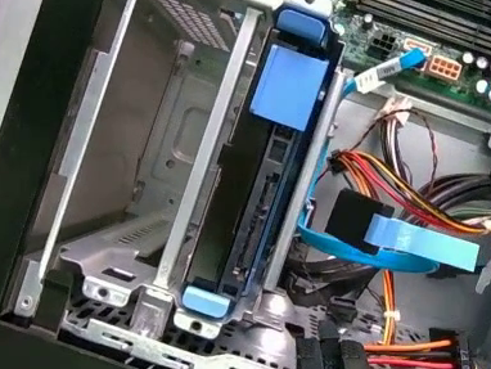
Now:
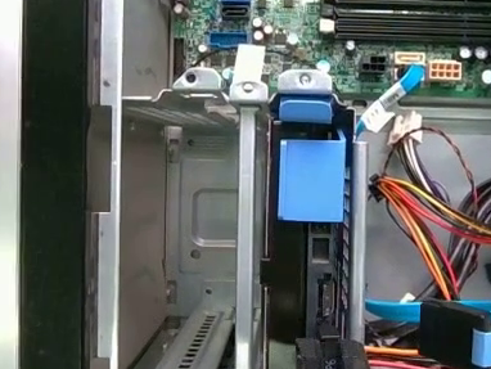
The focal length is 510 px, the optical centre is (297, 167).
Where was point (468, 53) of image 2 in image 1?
[471, 59]
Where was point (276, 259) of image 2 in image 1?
[237, 146]
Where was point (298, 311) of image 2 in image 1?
[241, 200]
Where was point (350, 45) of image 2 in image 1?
[368, 18]
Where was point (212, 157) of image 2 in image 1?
[212, 82]
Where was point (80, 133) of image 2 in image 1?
out of view
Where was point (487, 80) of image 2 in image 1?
[481, 89]
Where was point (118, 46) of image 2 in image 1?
out of view
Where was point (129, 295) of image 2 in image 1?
[99, 163]
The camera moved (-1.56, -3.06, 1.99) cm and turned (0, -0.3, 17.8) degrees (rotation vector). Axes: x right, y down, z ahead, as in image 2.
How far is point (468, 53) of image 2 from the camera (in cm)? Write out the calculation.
Same point in image 1: (471, 59)
Lens distortion: small
Corrected for the turn = (471, 59) rotated by (0, 0.3, -17.8) degrees = (432, 10)
Parallax in y = 10 - 53 = -43 px
Pixels from centre = 10 - 167 = -157 px
Depth = (focal length * move down - pixels from centre * move ahead) / parallax = (510 * (-3.06) - (-157) * 1.99) / (-43) = (-1560.6 - (-312.43)) / (-43) = -1248.17 / (-43) = 29.0 cm
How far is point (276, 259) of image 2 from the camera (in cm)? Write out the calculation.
Same point in image 1: (237, 146)
Lens distortion: small
Corrected for the turn = (237, 146) rotated by (0, 0.3, -17.8) degrees = (236, 165)
Parallax in y = 165 - 259 = -94 px
Pixels from centre = 165 - 167 = -2 px
Depth = (focal length * move down - pixels from centre * move ahead) / parallax = (510 * (-3.06) - (-2) * 1.99) / (-94) = (-1560.6 - (-3.98)) / (-94) = -1556.62 / (-94) = 16.6 cm
